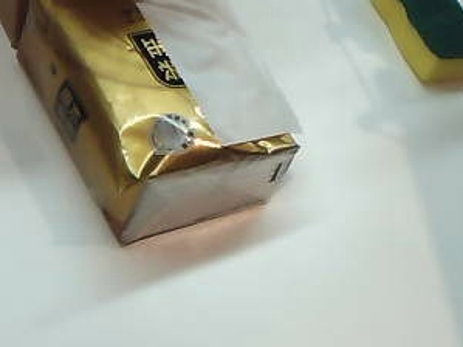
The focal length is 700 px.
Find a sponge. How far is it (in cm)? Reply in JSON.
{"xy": [442, 47], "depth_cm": 56.0}
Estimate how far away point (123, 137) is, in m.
0.347
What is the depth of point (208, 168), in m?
0.361
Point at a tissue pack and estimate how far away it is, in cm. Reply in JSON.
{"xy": [157, 168], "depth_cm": 34.2}
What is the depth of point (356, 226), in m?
0.453
